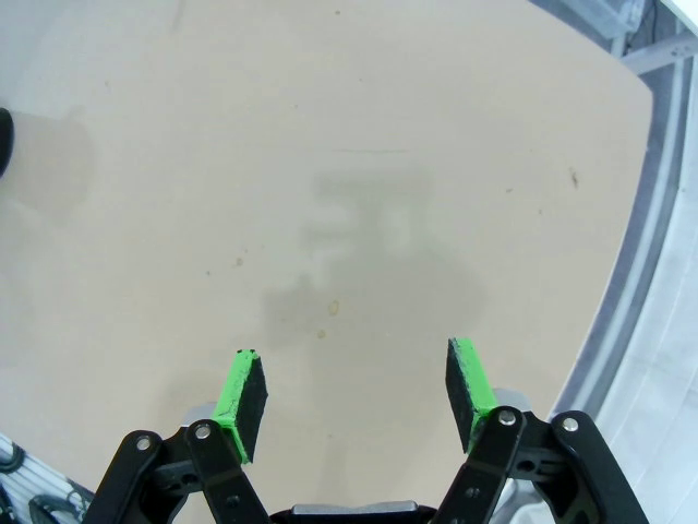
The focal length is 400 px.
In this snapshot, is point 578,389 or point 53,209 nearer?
point 53,209

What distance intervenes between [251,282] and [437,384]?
0.175 m

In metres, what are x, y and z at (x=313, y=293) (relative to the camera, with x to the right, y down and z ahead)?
(-0.027, 0.018, 0.298)

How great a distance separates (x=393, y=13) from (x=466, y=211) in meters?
0.172

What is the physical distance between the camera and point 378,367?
1.024 feet

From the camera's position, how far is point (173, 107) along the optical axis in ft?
0.879

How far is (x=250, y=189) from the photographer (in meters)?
0.283

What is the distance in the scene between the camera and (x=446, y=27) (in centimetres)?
27.4

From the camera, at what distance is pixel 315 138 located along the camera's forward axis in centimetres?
28.1

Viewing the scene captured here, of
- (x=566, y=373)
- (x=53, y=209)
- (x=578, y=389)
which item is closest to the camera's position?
(x=53, y=209)

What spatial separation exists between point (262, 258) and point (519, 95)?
24.8 centimetres

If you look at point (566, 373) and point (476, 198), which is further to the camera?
point (566, 373)

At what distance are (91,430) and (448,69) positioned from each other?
454 mm

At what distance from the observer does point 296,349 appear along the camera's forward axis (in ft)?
0.997

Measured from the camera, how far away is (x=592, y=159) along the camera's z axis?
30.0cm

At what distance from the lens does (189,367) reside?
11.76 inches

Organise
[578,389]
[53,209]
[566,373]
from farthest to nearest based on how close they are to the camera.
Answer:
1. [578,389]
2. [566,373]
3. [53,209]

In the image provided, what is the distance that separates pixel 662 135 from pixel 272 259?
1534 millimetres

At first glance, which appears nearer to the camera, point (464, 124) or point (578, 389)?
point (464, 124)

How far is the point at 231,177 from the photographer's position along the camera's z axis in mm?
280

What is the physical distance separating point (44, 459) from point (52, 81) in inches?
15.10

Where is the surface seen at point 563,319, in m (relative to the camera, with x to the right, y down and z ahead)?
(0.194, 0.045, 0.321)

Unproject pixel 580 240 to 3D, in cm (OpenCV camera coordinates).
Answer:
(20.6, -2.6, 31.1)
